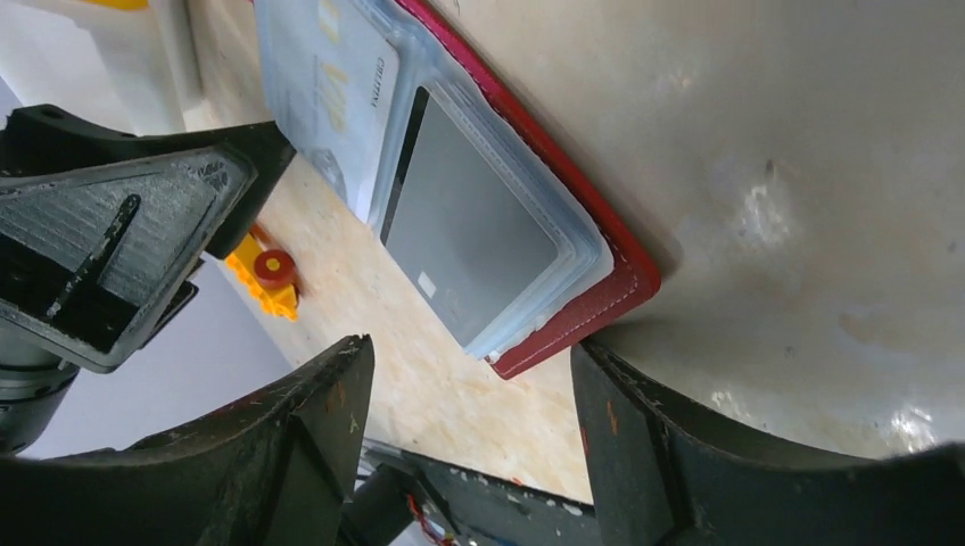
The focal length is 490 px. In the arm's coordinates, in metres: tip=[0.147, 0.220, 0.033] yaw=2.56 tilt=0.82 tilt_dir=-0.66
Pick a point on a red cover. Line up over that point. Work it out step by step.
Red cover: pixel (632, 284)
Going straight down, the gripper lands at: (495, 324)
Offset right in the picture ≈ 0.034 m
Offset up in the picture ≈ 0.041 m
Picture right, in the arm's axes = (cos(yaw), sin(yaw)) = (cos(2.56), sin(2.56)) = (-0.836, 0.549)
Picture up, in the arm's axes = (-sin(yaw), cos(yaw)) = (-0.549, -0.836)
Move = offset right × picture right + offset up × picture up = 0.034 × (-0.836, 0.549) + 0.041 × (-0.549, -0.836) = (-0.051, -0.016) m
Goal = tip + move = (0.147, 0.220) + (-0.051, -0.016) = (0.096, 0.204) m
Distance to move = √((-0.051)² + (-0.016)²) = 0.053 m
Lined up before the move (within 0.02 m)? 0.053 ≥ 0.02, so no
